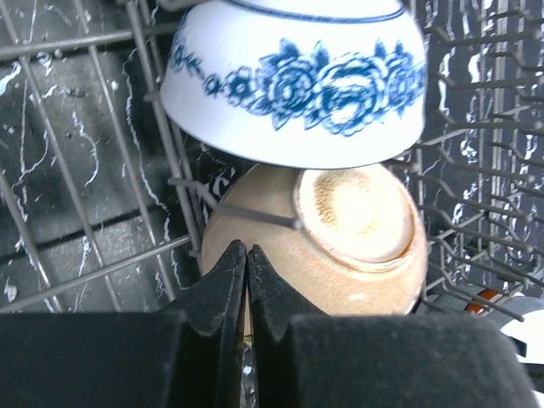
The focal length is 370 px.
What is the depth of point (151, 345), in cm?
3.2
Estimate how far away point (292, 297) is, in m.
0.090
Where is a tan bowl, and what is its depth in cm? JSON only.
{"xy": [352, 261], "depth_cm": 14.2}
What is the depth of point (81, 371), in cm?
3.1
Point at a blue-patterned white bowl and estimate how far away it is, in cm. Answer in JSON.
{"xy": [294, 87], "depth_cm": 11.1}
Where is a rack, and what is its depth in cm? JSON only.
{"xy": [477, 242], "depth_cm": 43.1}
